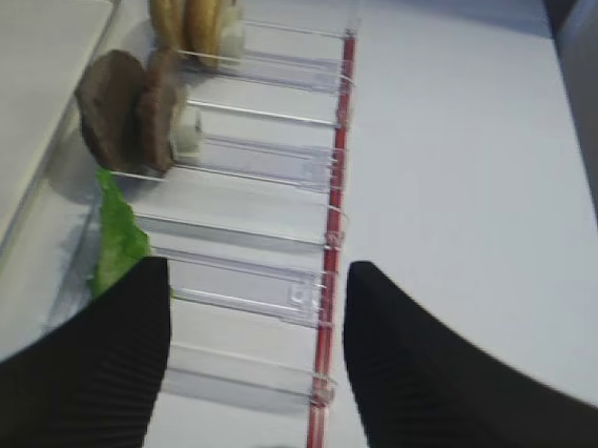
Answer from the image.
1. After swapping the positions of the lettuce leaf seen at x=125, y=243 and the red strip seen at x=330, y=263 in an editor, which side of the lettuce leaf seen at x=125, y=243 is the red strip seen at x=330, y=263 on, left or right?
left
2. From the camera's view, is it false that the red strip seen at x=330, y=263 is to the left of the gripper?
yes
